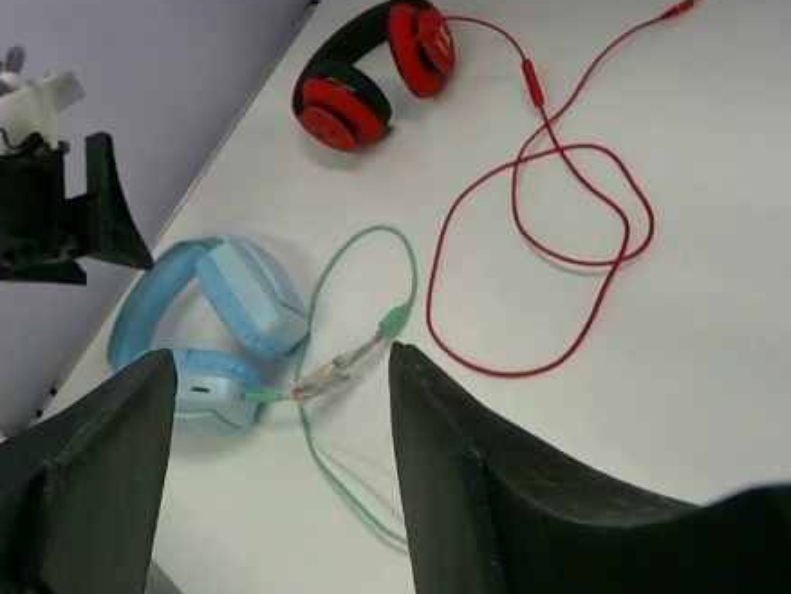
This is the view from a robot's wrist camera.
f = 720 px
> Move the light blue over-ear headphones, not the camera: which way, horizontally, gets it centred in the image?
Right.
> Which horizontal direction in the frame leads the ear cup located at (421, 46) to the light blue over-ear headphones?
Left.
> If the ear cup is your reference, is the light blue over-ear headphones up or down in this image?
Down.
